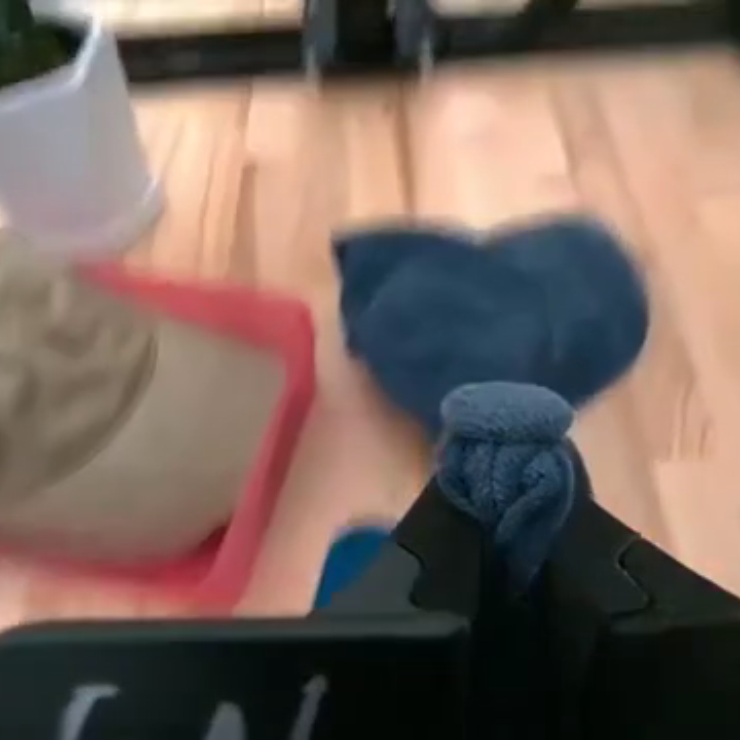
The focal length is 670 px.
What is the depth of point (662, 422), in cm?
43.3
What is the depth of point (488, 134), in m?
0.601
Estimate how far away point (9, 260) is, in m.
0.387
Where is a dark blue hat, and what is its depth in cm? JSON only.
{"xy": [492, 313], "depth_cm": 40.3}
